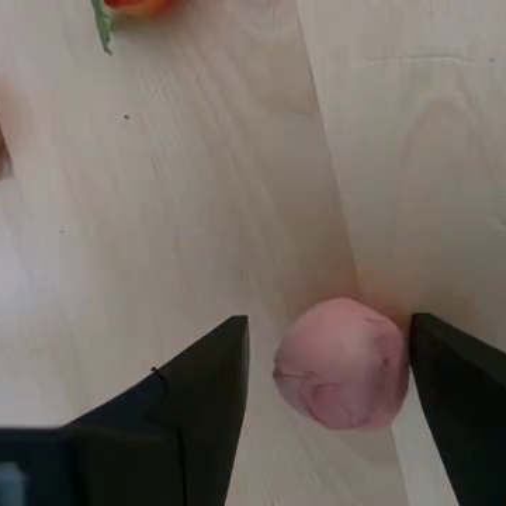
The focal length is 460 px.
(1) does the pale pink fruit at (342, 361) fall within 0.03 m of gripper tips
(yes/no)
Solution: Yes
